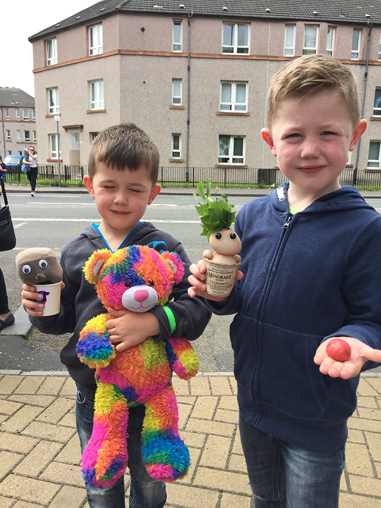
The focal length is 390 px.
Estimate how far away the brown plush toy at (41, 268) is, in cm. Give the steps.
Opposite edges: (16, 266), (61, 266)
Physical span ≈ 17.5 cm
Span in pixels = 61 - 16 = 45 px
Depth = focal length · physical span / span in pixels = 390 · 17.5 / 45 = 151.7 cm
